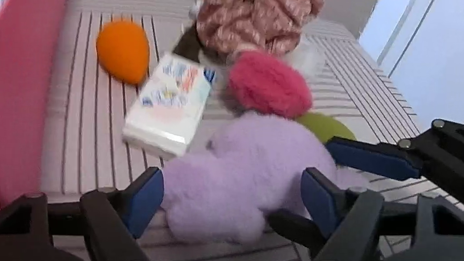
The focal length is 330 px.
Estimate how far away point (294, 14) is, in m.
0.24
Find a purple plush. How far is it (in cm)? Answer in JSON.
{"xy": [240, 178], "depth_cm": 16.0}
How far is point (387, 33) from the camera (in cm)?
64.0
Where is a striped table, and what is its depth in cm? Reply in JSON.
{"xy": [84, 133], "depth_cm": 19.5}
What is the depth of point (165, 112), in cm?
20.1
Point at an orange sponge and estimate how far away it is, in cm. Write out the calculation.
Pixel: (122, 50)
Endpoints: (120, 82), (125, 17)
Apparent size = √((125 − 120)² + (82 − 17)²) = 65 px
True size ≈ 4.8 cm
Distance from the camera = focal length × true size ÷ apparent size = 330 × 4.8 ÷ 65 = 24.4 cm
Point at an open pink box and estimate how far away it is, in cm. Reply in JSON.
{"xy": [17, 70], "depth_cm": 11.4}
